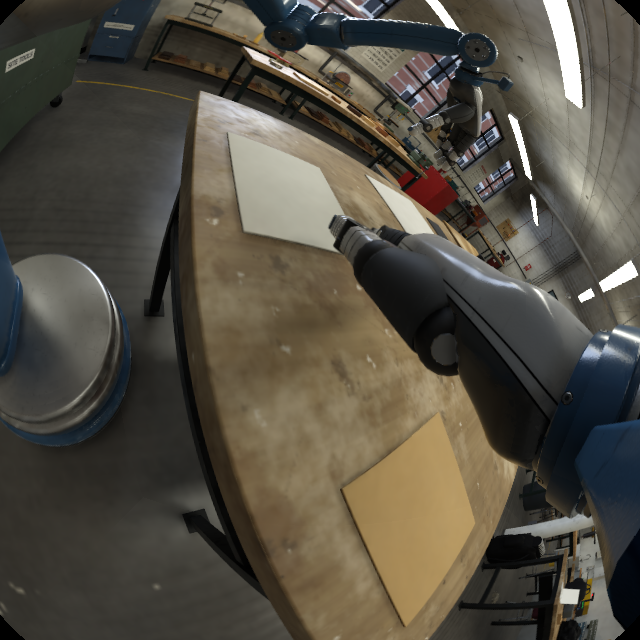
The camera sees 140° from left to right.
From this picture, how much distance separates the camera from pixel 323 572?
0.132m

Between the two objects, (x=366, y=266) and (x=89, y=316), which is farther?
(x=89, y=316)

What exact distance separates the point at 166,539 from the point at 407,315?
105.0 cm

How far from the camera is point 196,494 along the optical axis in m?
0.727

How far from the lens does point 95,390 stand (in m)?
0.495

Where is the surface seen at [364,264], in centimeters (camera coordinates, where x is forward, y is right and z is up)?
(14.1, 2.4, 3.1)

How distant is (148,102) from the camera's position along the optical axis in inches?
59.18

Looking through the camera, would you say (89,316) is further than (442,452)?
Yes

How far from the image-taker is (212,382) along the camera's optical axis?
166mm

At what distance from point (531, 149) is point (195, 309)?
9.390 meters

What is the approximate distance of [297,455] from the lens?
176 millimetres

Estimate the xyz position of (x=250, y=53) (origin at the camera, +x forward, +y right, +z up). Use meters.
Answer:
(1.207, -0.531, 2.034)

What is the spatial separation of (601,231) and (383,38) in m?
7.859

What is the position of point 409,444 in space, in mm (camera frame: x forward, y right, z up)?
(250, 96, -134)

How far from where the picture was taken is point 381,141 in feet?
6.841

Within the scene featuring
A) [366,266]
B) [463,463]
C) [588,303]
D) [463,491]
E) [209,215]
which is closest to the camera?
[366,266]

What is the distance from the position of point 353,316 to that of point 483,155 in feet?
30.340

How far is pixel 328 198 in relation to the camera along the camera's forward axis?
16.03 inches

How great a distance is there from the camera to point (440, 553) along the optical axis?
0.640 feet

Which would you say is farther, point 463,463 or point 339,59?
point 339,59

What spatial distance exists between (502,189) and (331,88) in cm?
876.1

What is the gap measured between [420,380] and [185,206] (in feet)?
1.177

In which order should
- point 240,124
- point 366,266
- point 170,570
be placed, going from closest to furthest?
1. point 366,266
2. point 240,124
3. point 170,570
